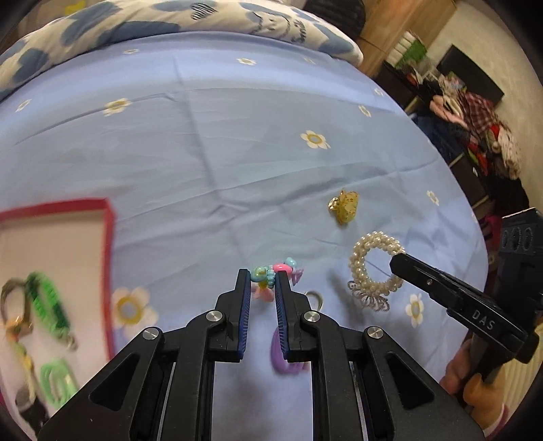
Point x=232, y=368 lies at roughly 141 mm from the camera.
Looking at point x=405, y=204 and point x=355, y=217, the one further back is point x=405, y=204.
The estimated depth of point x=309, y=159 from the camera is 289 mm.
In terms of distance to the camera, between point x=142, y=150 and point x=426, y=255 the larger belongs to point x=426, y=255.
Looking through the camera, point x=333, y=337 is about 66 mm away.
